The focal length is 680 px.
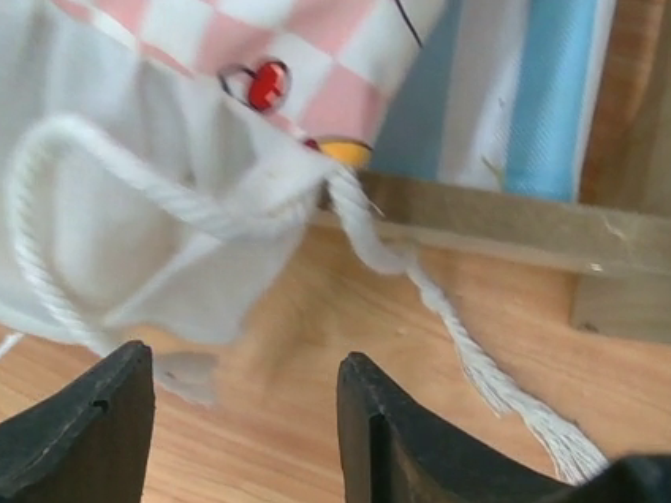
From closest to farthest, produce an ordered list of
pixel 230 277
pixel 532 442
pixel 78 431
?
pixel 78 431
pixel 230 277
pixel 532 442

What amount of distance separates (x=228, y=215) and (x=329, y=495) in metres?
0.180

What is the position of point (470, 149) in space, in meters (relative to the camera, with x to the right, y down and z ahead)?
(0.038, -0.029, 0.199)

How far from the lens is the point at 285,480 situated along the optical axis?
0.955 ft

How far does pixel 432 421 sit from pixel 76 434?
0.051 metres

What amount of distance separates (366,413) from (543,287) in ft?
0.658

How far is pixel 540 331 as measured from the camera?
0.935ft

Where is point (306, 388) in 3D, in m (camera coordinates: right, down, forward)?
(-0.013, 0.060, 0.294)

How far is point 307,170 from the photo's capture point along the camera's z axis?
148mm

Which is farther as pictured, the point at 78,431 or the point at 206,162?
the point at 206,162

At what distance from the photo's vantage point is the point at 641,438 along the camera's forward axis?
0.909ft

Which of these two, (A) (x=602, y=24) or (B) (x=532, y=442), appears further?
(B) (x=532, y=442)

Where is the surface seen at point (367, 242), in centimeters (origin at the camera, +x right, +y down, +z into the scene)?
(0.7, -0.2, 15.8)

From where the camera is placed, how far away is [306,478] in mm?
290

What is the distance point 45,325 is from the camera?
17.8cm

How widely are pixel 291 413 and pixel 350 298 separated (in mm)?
56

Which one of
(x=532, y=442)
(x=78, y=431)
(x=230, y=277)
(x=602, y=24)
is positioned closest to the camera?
(x=78, y=431)

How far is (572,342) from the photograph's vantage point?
0.930 feet

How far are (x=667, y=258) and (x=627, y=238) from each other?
1.0cm

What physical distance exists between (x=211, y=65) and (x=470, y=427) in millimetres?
194

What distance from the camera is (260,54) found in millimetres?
152

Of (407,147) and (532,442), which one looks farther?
(532,442)

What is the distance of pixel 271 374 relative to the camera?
0.296 meters
